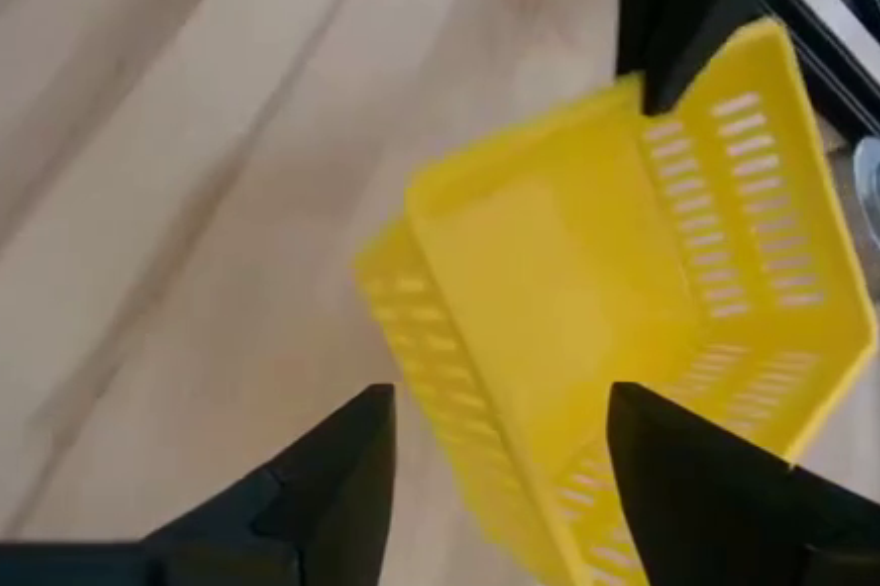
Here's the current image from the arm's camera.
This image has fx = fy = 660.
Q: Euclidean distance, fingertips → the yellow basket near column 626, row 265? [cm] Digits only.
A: 14.5
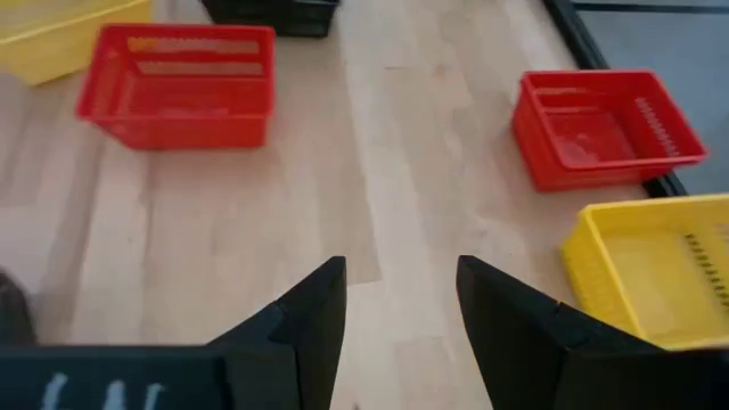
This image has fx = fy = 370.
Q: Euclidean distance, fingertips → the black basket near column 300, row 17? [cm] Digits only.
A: 37.8
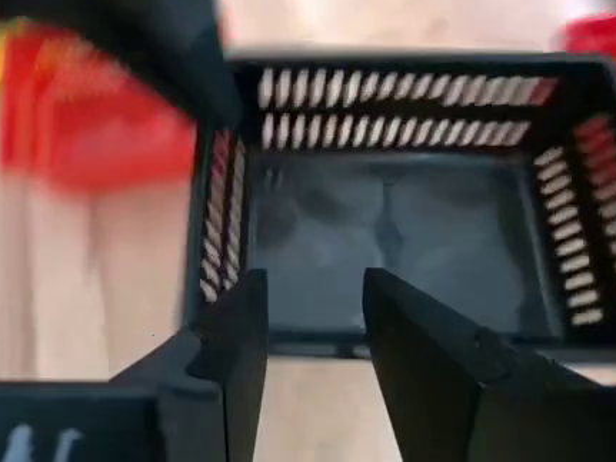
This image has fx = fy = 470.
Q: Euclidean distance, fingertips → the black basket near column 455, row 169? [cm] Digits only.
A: 14.1
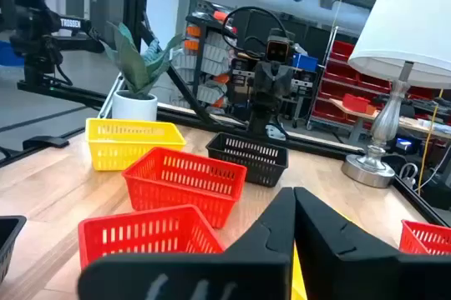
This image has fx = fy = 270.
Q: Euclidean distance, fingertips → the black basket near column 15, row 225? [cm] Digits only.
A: 26.0
